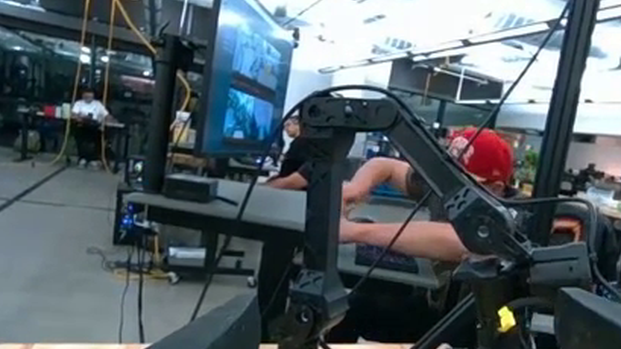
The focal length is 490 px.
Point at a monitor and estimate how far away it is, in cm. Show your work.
Pixel: (252, 46)
Opposite edges: (235, 155), (257, 1)
Size in pixels = sqrt((257 - 235)**2 + (155 - 1)**2) = 156 px
Real size ~ 41.2 cm
Depth = focal length * real size / size in pixels = 490 * 41.2 / 156 = 129.4 cm
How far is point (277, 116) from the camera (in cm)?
160.2
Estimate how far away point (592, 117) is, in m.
5.778
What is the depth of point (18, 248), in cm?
372.3
